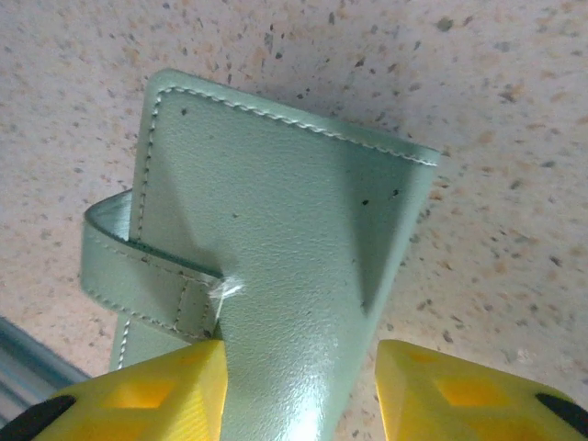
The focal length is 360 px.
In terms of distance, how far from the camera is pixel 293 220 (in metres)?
0.082

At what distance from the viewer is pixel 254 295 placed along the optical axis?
0.087 metres

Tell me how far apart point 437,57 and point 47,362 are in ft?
0.823

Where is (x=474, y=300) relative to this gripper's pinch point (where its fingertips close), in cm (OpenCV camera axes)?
(5.0, -1.3, 0.9)

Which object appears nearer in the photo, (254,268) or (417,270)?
(254,268)

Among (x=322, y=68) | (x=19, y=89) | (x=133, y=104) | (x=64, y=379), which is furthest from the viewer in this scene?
(x=64, y=379)

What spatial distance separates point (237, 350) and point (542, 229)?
84mm

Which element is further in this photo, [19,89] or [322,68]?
[19,89]

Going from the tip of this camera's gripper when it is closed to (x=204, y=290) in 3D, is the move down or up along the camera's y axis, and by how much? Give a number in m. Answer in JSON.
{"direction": "up", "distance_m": 0.019}

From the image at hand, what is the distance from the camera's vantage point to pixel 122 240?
0.289 ft

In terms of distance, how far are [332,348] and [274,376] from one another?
1.7cm

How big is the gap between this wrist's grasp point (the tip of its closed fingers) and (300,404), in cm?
1.4

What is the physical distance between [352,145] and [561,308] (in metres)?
0.072

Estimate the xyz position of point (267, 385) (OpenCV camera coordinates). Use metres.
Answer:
(-0.007, 0.042, 0.094)

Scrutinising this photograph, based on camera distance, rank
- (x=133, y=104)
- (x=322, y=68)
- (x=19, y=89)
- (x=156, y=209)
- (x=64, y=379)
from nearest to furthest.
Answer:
(x=156, y=209)
(x=322, y=68)
(x=133, y=104)
(x=19, y=89)
(x=64, y=379)

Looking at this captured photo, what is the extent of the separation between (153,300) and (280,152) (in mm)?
48

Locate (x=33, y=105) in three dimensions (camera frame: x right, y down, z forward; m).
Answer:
(-0.121, -0.055, 0.165)

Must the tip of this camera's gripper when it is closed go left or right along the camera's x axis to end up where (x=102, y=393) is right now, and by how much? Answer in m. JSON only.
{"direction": "left", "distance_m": 0.037}

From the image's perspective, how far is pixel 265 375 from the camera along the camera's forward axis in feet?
0.306

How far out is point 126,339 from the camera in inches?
3.82

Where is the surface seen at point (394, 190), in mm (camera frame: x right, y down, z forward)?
(22, -8, 81)

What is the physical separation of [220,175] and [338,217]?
1.09 inches

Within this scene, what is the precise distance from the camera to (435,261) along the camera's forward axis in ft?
0.343

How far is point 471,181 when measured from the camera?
0.096 metres

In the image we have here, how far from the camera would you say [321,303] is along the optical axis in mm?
87

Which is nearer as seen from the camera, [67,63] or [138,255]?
[138,255]

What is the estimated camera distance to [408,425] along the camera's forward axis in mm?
69
